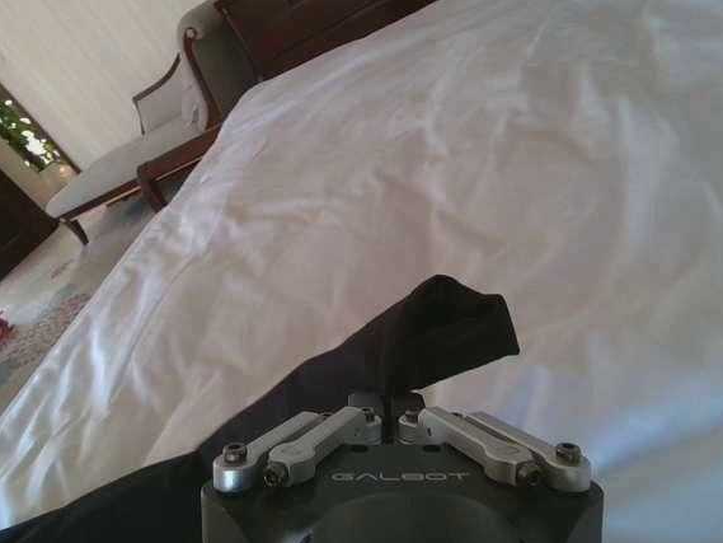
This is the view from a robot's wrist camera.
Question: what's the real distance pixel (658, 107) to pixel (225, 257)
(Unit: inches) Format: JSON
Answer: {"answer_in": 22.3}

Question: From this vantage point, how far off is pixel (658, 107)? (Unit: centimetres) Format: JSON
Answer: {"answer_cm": 51.2}

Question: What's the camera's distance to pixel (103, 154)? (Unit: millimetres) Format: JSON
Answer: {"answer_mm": 4118}

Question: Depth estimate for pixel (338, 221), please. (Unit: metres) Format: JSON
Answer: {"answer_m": 0.650}

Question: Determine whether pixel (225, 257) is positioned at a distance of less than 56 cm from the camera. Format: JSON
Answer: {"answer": false}

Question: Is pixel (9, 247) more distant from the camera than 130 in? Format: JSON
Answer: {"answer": true}

